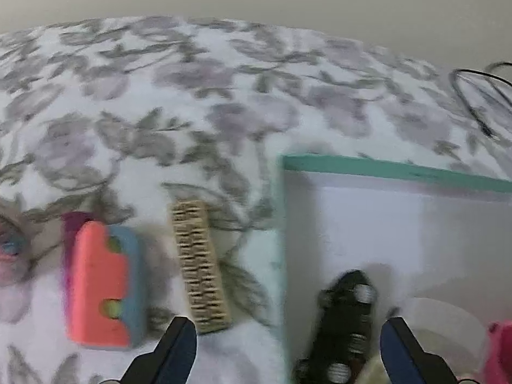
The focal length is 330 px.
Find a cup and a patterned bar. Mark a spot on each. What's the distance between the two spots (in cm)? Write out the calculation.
Cup: pixel (442, 326), depth ≈ 15.6 cm
Patterned bar: pixel (201, 266), depth ≈ 18.4 cm
Offset across the image ≈ 13.3 cm
Depth offset = 18.4 − 15.6 = 2.8 cm
Total distance = √(offset across the image² + depth offset²) = √(13.3² + 2.8²) = 13.6 cm
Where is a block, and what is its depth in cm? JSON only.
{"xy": [106, 285], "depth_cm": 15.9}
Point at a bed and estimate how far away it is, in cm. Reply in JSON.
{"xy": [125, 109], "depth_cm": 24.0}
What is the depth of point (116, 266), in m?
0.17
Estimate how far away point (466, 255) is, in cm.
23.6
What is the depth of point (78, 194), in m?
0.20
